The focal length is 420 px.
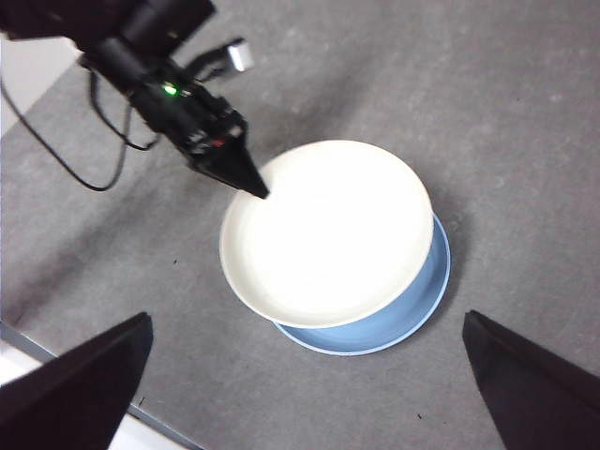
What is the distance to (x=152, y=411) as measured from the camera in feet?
1.396

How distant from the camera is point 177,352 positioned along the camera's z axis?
0.451m

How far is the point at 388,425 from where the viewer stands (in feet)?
1.204

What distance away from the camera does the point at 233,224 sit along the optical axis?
41.7cm

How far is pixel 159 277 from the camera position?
506 mm

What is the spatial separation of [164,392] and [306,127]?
0.362 meters

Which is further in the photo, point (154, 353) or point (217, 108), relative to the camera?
point (154, 353)

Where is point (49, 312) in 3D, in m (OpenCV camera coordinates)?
(-0.316, 0.109, 0.519)

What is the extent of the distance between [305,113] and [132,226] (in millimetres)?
276

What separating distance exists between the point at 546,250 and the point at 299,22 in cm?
51.6

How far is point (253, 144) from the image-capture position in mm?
579

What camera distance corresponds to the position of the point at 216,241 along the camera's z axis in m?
0.511

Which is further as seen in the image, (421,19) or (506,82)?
(421,19)

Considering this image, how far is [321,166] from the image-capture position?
16.63 inches

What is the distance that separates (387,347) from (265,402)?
12.7 centimetres

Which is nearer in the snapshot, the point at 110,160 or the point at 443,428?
the point at 443,428

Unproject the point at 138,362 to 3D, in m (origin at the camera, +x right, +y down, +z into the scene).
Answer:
(-0.046, 0.037, 0.115)
